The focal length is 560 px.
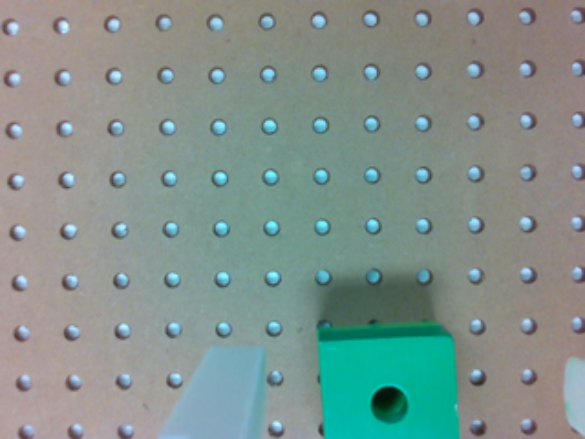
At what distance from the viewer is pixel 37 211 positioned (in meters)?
0.28

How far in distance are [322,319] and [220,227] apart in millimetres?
219

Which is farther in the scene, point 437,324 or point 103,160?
point 103,160

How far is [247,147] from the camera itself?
278 mm

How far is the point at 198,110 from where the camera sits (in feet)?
0.91

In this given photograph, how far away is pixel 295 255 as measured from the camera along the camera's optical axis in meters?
0.28

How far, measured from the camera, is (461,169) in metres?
0.28

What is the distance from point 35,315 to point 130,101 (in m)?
0.12

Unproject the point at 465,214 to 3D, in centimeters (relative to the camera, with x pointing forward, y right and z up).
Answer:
(27.8, 8.5, 0.2)

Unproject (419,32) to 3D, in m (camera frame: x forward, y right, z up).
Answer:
(0.276, 0.061, 0.091)

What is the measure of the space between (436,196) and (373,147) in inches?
1.55

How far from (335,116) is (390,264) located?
78 millimetres

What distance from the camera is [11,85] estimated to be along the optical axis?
279mm

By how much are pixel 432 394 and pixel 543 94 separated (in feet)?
0.86

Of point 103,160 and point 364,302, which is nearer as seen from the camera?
point 364,302

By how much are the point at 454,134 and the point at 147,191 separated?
15.5 cm

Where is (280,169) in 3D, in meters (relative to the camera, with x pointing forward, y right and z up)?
(0.278, -0.007, 0.024)

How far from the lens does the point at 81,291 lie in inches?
11.10

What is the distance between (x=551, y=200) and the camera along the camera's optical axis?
27.8cm

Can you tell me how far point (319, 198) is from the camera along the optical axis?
279 millimetres
